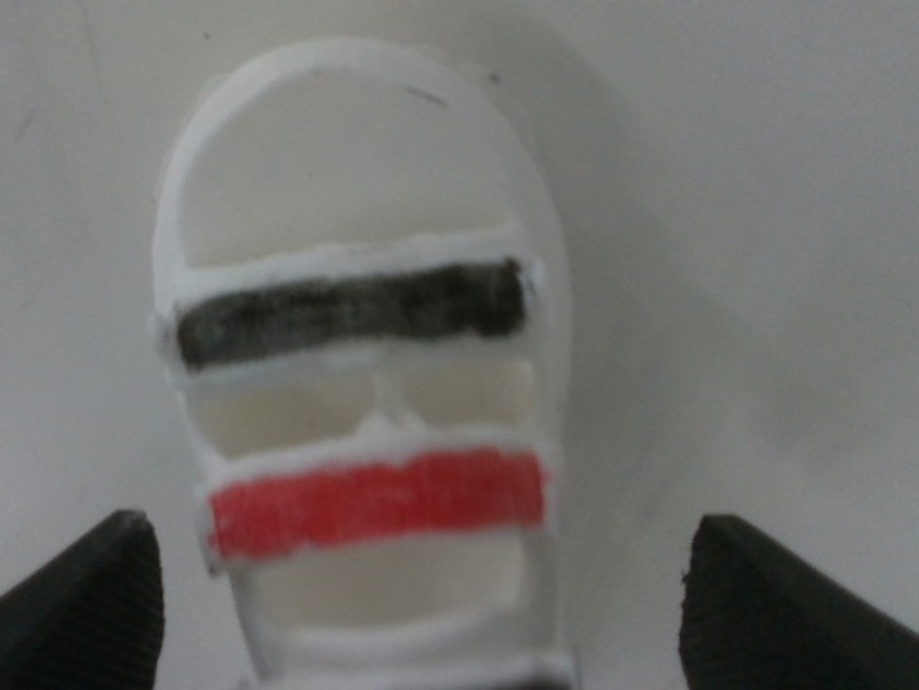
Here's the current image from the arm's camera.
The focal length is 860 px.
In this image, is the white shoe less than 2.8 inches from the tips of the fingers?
yes

